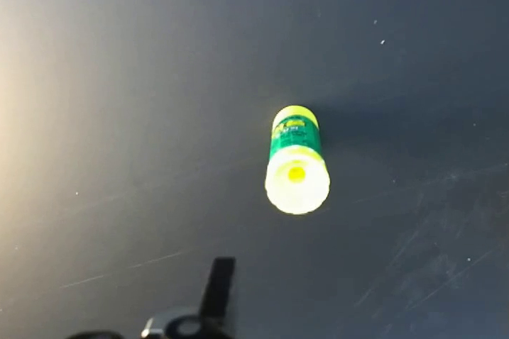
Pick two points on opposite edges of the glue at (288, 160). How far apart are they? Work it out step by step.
Physical size ≈ 2.9 cm
Opposite edges: (269, 160), (324, 160)
Size in the image = 324 - 269 = 55 px
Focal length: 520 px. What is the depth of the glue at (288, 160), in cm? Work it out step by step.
Distance from the camera = focal length * physical size / size in the image = 520 * 2.9 / 55 = 27.4 cm
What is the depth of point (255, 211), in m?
0.384
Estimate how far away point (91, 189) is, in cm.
37.9
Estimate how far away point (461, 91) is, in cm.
34.6
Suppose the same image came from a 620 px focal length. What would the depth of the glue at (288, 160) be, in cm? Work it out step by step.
Distance from the camera = focal length * physical size / size in the image = 620 * 2.9 / 55 = 32.7 cm
